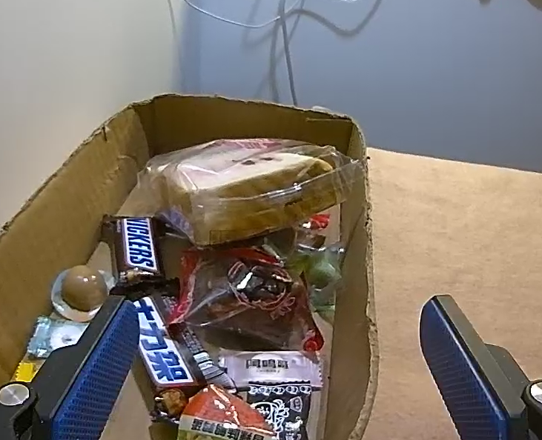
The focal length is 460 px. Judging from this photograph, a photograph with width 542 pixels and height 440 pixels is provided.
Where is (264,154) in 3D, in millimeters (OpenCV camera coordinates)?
(-4, -35, 244)

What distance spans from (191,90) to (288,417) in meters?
0.667

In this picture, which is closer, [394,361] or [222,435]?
[222,435]

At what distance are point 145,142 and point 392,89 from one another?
1.820 feet

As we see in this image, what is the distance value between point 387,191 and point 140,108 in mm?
204

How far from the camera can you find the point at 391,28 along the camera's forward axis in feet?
2.307

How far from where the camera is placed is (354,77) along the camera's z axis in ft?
2.504

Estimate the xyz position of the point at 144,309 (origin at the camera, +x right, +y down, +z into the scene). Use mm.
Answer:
(-61, 44, 212)

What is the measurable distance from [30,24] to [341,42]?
0.568 m

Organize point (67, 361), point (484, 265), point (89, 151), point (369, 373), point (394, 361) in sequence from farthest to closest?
point (484, 265), point (89, 151), point (394, 361), point (369, 373), point (67, 361)

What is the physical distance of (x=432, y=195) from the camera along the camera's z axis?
357 millimetres

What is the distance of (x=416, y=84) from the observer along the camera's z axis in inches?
29.70

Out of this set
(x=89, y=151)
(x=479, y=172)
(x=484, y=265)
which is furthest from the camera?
(x=479, y=172)

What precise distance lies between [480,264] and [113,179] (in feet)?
0.859

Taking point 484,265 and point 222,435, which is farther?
point 484,265

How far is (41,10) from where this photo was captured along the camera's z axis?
0.932 ft

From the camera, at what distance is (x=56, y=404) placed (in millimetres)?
73

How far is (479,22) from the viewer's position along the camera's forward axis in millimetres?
673

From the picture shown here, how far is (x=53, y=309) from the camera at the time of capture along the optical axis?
0.761 ft

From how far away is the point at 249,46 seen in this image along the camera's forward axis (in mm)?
751

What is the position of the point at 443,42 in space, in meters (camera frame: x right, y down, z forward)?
(0.298, -0.302, 0.705)

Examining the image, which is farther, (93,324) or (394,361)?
(394,361)

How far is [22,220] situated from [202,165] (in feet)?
0.326
